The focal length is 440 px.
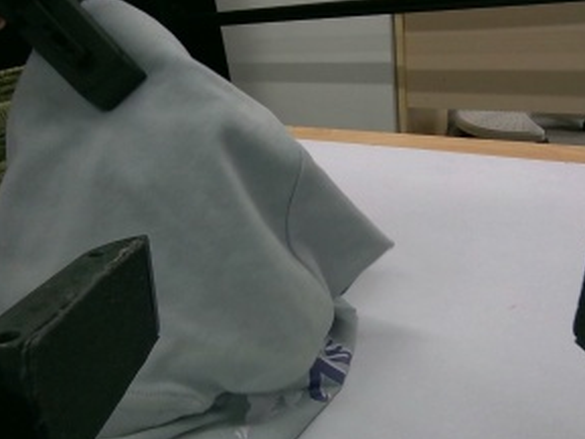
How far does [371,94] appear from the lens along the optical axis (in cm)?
162.1

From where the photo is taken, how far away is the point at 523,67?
4.346 feet

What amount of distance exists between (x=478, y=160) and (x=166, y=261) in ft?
1.129

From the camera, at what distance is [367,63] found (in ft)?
5.158

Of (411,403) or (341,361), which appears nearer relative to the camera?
(411,403)

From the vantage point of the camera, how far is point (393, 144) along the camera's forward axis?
1.791ft

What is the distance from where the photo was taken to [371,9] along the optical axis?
1.167m

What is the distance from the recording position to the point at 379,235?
234 millimetres

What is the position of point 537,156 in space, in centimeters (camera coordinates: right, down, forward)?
(26.2, -6.7, 45.1)

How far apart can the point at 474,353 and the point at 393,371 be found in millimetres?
45

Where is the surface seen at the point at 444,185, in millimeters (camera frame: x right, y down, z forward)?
(139, -31, 394)

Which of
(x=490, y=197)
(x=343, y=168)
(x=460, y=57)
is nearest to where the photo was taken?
(x=490, y=197)

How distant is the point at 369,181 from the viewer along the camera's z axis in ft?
1.388

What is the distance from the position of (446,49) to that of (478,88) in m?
0.168

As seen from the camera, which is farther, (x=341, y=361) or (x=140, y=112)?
(x=341, y=361)

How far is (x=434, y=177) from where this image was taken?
410 millimetres

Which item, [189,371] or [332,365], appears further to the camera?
[332,365]

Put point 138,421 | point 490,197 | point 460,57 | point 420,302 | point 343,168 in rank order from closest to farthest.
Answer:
1. point 138,421
2. point 420,302
3. point 490,197
4. point 343,168
5. point 460,57

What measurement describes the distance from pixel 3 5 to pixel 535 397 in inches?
10.63

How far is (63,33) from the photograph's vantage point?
0.166 meters

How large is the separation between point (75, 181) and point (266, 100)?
172.8 centimetres

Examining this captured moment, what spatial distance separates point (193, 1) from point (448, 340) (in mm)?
1594

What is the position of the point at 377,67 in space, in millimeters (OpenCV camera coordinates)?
(307, -545, 1562)
